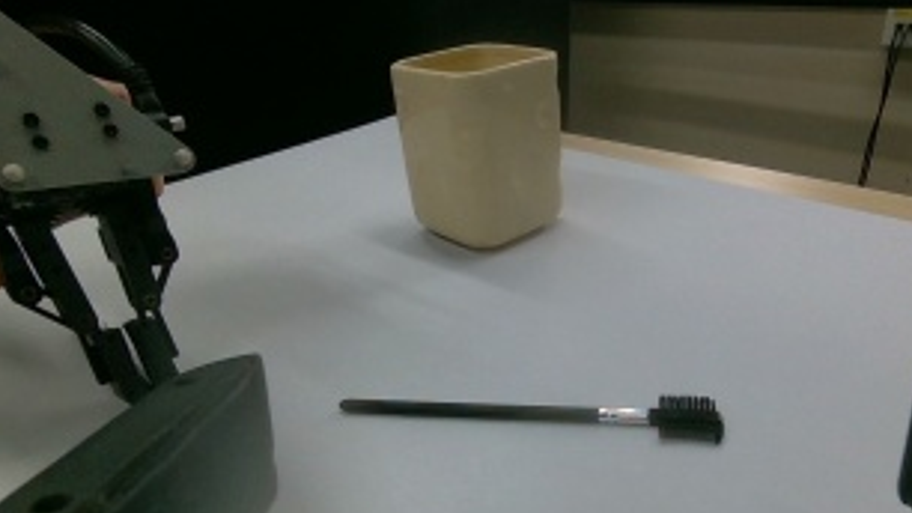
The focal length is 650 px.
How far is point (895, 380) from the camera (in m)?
0.278
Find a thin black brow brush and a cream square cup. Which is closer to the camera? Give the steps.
Thin black brow brush: pixel (684, 416), depth ≈ 26.2 cm
Cream square cup: pixel (478, 90), depth ≈ 35.8 cm
Comparison: 26.2 < 35.8
Closer to the camera: thin black brow brush
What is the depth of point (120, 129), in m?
0.231
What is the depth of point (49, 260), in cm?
26.2
